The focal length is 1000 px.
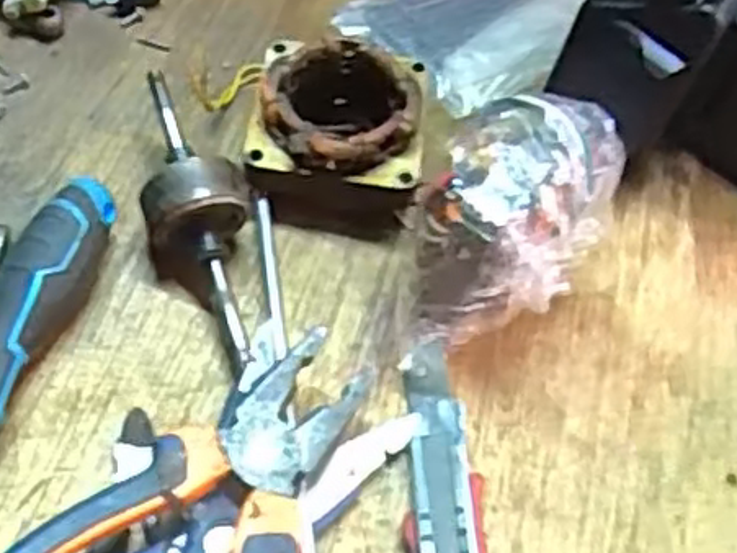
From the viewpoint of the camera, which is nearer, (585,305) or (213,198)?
(213,198)

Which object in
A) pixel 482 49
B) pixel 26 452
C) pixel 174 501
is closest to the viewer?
pixel 174 501

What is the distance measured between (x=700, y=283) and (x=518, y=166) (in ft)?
0.421

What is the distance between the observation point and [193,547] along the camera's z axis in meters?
0.337

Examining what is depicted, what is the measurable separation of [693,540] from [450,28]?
0.251m

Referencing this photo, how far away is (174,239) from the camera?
40.6cm

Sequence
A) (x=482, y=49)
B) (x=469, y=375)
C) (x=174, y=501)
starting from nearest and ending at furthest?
(x=174, y=501) < (x=469, y=375) < (x=482, y=49)

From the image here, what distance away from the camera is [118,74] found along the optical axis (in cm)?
47.1

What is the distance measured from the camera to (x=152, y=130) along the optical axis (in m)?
0.462

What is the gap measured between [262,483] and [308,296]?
0.101 meters

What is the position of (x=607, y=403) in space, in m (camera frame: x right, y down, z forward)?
(0.089, 0.048, 0.422)

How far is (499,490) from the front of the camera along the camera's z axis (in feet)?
1.287

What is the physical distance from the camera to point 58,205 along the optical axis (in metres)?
0.385

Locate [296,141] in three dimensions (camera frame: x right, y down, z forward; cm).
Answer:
(-3.1, -5.6, 41.4)

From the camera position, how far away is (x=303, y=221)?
444 millimetres

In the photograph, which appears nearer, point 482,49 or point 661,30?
point 661,30

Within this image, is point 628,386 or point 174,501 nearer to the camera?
point 174,501

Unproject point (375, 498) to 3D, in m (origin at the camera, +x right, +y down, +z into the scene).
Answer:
(0.000, 0.080, 0.379)

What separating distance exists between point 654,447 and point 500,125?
13.5 cm

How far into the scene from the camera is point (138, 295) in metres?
0.407

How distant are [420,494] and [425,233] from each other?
0.095 metres

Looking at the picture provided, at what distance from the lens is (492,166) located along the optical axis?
37.8 cm
